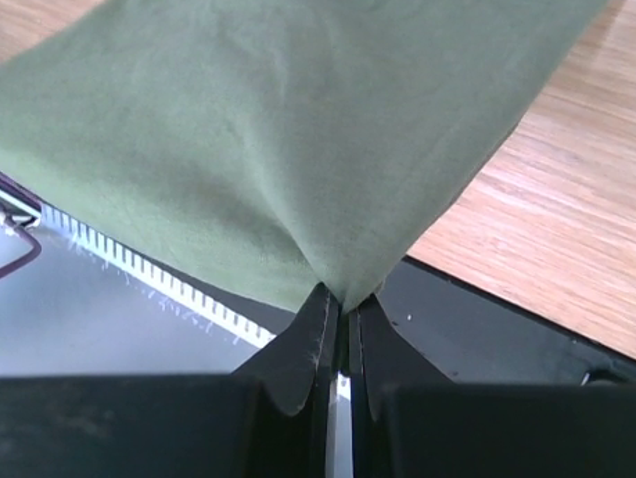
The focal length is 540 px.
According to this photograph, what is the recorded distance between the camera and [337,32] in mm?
244

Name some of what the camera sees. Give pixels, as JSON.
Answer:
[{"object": "green cloth", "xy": [311, 115]}]

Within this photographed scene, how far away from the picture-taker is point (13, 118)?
22.2 cm

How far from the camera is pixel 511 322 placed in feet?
1.026

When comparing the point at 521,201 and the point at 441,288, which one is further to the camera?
the point at 441,288

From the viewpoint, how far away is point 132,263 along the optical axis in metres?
0.474

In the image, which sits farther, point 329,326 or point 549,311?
point 549,311

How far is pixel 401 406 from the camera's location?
0.113 ft

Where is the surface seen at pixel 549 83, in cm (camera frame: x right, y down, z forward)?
(11.4, -7.6, 25.7)

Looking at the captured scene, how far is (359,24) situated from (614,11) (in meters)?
0.115

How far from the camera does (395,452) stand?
1.29 inches

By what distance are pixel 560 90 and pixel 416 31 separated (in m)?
0.079

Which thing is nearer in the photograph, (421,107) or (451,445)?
(451,445)

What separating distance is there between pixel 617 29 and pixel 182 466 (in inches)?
10.66

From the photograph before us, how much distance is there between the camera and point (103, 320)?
0.531 m

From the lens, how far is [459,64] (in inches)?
8.78

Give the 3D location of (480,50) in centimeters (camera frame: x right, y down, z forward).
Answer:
(6.9, -8.0, 22.4)

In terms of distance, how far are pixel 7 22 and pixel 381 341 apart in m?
0.482
